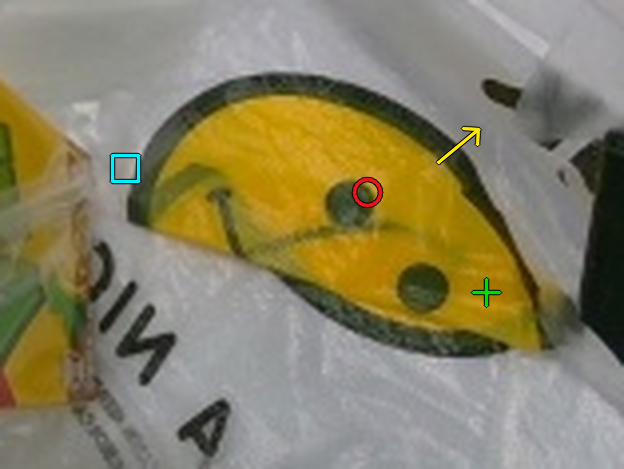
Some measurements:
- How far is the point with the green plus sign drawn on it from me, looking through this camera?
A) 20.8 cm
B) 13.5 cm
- A
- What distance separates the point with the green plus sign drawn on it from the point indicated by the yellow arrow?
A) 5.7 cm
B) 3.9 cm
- B
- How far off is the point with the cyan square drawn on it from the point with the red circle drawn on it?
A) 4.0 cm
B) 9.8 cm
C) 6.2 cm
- C
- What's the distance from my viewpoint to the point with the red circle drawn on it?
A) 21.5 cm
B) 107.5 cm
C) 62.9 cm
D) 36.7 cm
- A
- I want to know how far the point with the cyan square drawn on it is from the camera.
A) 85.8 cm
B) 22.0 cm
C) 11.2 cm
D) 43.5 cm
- B
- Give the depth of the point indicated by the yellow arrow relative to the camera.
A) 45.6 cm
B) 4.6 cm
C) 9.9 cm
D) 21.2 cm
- D
